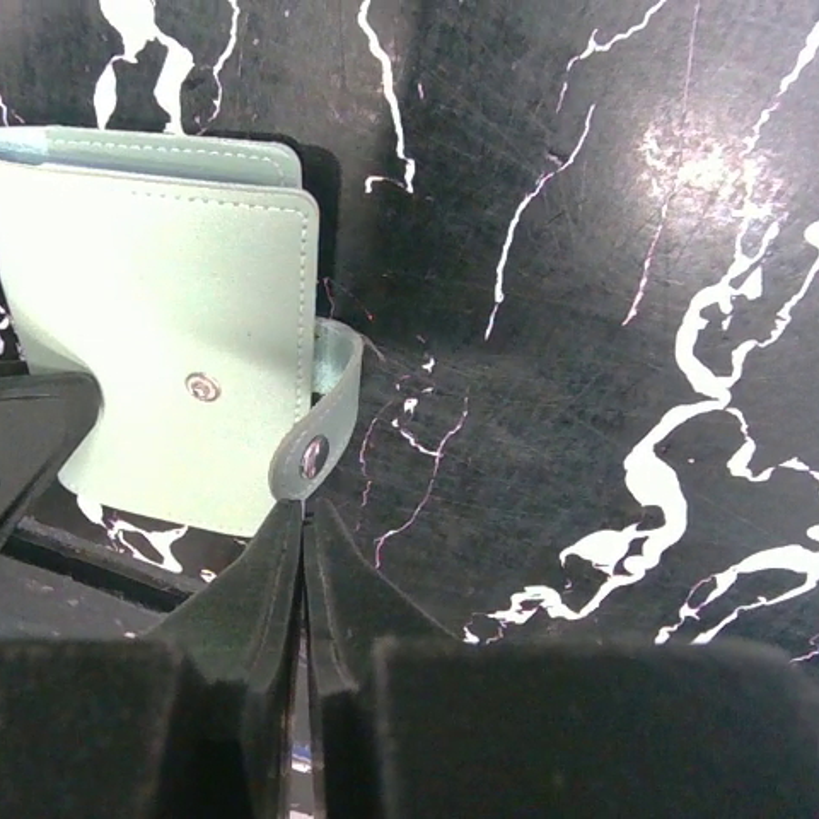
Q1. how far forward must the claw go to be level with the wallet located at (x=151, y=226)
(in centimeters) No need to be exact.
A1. 5 cm ahead.

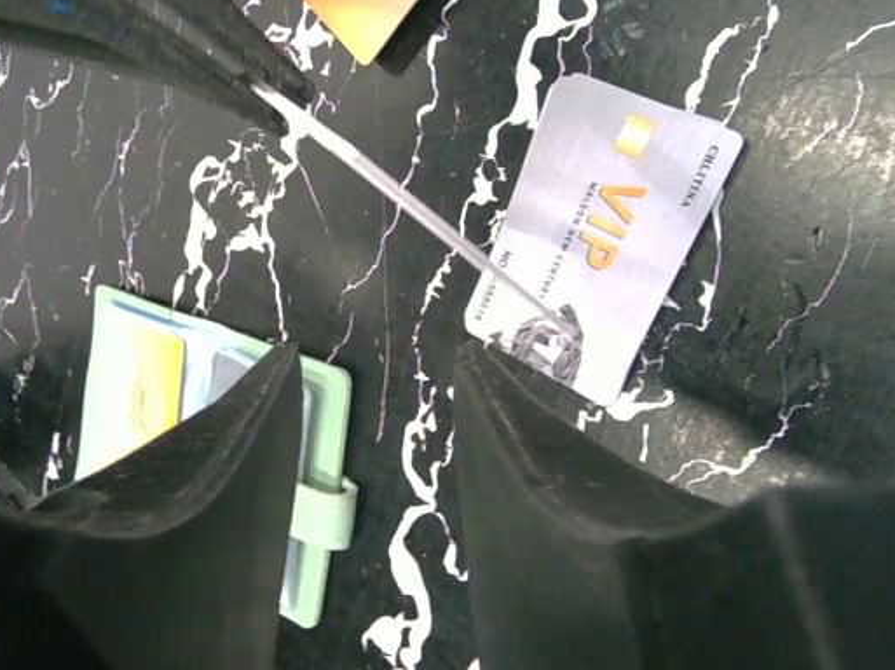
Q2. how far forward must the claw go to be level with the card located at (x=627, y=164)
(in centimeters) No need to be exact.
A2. 8 cm ahead.

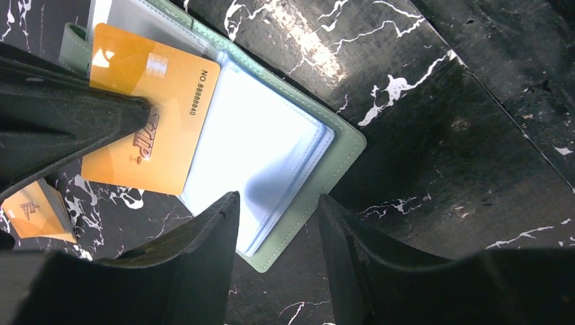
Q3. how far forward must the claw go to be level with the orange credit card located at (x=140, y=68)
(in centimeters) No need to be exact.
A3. 4 cm ahead.

